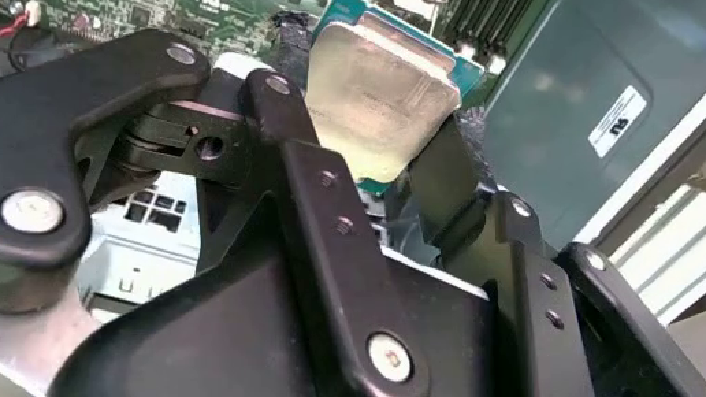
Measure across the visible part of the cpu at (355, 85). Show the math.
Real span ≈ 4.1 cm
Opposite edges: (309, 57), (434, 134)
Span in the image = √((434 - 309)² + (134 - 57)²) = 147 px
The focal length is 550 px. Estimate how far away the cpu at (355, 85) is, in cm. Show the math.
Distance = focal length · real span / span in the image = 550 · 4.1 / 147 = 15.3 cm
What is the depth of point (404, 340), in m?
0.064
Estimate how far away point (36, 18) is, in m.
0.326
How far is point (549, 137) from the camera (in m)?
0.272
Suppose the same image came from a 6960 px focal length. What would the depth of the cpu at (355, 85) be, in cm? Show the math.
Distance = focal length · real span / span in the image = 6960 · 4.1 / 147 = 194.1 cm
